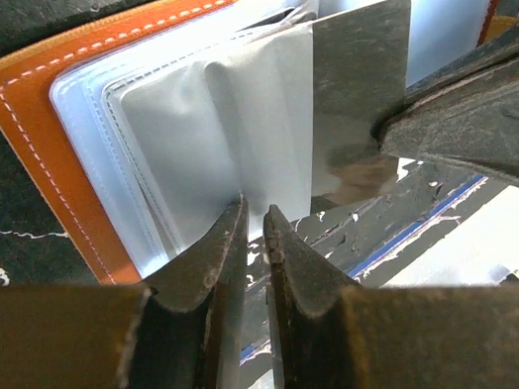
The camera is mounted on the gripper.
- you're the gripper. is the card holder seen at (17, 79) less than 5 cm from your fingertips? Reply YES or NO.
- NO
